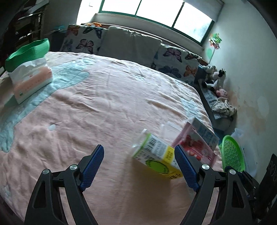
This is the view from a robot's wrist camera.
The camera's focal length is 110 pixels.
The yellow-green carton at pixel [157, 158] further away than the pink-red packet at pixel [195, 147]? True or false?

False

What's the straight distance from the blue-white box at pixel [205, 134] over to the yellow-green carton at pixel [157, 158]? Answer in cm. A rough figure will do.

16 centimeters

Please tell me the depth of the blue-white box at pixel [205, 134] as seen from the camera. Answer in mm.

229 millimeters

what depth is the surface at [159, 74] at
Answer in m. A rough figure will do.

0.49 meters

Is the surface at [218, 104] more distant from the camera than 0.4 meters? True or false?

True

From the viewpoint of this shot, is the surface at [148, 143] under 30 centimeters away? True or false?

True

